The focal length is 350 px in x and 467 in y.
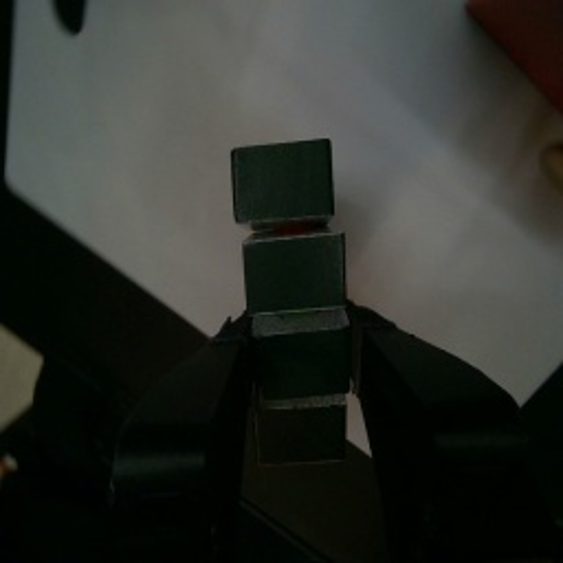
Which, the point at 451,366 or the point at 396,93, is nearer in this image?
the point at 451,366

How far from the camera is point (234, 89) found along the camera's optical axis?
176mm

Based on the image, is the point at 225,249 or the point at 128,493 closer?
the point at 128,493

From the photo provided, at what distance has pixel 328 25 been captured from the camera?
162mm

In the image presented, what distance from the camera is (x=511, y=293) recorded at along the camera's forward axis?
0.616 feet

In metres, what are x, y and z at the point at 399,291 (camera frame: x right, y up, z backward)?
(0.065, -0.005, -0.195)

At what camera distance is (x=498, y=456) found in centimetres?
7.1

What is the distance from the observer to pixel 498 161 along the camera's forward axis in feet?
0.55

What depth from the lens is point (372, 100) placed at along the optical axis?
168mm

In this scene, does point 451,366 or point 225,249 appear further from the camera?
point 225,249

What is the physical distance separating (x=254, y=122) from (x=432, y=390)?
13.8cm

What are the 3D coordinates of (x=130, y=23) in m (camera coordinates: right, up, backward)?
(-0.077, 0.098, -0.174)

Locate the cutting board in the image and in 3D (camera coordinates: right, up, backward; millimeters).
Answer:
[155, 133], at (-70, 60, -189)

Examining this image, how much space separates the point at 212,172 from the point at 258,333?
9.8 cm

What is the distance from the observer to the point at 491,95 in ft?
0.52

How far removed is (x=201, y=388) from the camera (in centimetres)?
8.6

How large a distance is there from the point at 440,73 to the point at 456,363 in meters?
0.12

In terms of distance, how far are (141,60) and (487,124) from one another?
174mm
